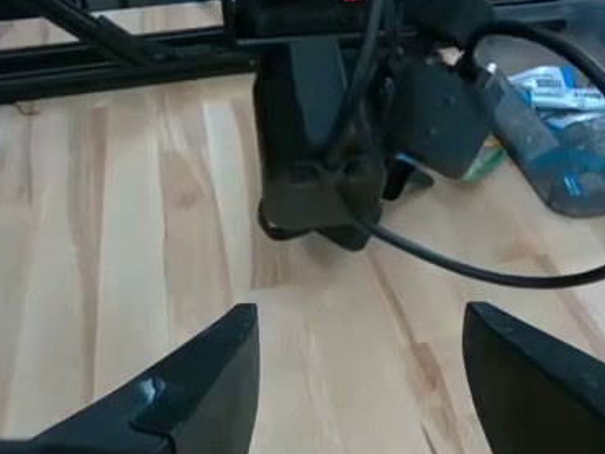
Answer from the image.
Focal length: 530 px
Operator: Which object lies further away from the lens, the spot at <120, 102> or the spot at <104, 215>?
Robot: spot at <120, 102>
Operator: Which object lies further away from the lens, the spot at <413, 92> or the spot at <74, 122>?
Robot: spot at <74, 122>
Operator: Which object lies further away from the lens, the spot at <374, 30> or the spot at <441, 251>?
Robot: spot at <441, 251>
Operator: If you stretched a string from the spot at <120, 102> straight to the spot at <104, 215>, how long would it be in cm? Leave out the unit.
Robot: 15.9
